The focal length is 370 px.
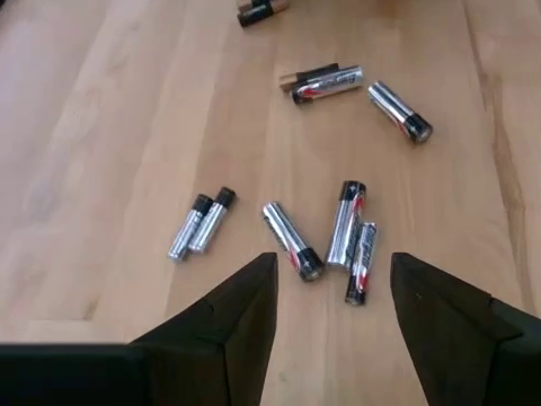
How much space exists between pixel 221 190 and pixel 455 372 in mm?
181

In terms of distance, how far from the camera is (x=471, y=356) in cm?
6.2

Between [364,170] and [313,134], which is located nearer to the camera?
[364,170]

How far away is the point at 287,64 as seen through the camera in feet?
0.906

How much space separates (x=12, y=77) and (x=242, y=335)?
422 mm

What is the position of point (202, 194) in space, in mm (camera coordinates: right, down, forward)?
(-44, -6, 244)

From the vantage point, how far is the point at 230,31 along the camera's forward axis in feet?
1.034

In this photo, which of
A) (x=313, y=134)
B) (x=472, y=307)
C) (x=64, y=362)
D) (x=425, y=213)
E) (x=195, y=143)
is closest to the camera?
(x=64, y=362)

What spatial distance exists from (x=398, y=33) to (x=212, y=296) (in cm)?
25.4

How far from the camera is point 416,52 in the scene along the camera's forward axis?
0.245 meters

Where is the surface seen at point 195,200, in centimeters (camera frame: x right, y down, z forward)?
(-4.8, -0.2, 24.3)

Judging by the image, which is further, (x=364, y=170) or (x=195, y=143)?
(x=195, y=143)

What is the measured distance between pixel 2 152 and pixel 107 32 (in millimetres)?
146

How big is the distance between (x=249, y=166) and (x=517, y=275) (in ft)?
0.542

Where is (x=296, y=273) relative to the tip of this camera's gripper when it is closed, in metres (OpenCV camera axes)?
(-0.006, 0.018, 0.092)

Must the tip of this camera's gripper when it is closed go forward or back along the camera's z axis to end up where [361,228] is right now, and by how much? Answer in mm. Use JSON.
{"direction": "forward", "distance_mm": 86}

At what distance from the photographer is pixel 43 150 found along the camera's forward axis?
31.4cm

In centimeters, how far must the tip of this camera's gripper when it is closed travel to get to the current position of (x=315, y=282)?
9.0

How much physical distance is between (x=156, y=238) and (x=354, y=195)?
0.128m

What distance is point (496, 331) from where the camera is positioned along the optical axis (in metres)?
0.058

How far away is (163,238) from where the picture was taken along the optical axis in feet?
0.779

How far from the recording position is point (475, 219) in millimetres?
182

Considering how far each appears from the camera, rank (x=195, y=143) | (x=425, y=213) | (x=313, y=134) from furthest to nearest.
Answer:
(x=195, y=143), (x=313, y=134), (x=425, y=213)

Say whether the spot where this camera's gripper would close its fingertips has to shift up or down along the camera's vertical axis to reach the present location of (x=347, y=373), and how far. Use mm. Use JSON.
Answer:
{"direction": "down", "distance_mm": 61}

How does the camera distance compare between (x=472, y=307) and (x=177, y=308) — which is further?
(x=177, y=308)

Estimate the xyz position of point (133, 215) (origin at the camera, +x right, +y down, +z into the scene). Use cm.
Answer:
(-9.1, 0.9, 25.3)

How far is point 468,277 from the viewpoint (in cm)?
17.1
